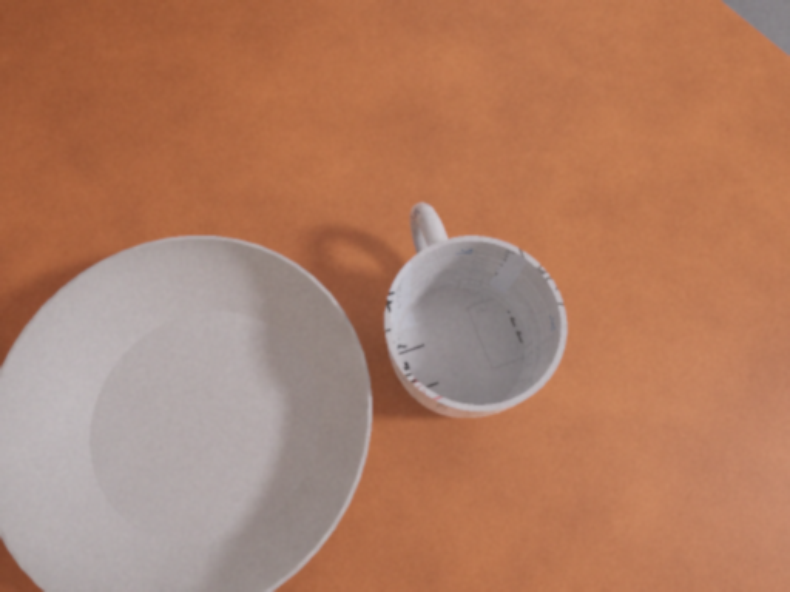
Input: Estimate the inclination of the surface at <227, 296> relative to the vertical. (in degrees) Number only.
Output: 51
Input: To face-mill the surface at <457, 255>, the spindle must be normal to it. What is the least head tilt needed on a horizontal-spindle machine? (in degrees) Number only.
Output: 2
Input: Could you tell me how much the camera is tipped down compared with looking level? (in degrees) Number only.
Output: 72
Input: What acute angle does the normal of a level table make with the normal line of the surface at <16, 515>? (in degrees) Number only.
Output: 73
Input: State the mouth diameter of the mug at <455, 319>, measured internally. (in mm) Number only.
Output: 72
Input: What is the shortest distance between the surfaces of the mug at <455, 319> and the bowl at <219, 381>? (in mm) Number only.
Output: 11
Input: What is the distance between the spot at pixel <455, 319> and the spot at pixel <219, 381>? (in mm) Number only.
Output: 123
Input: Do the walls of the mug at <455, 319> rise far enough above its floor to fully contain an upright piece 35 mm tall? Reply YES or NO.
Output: YES.
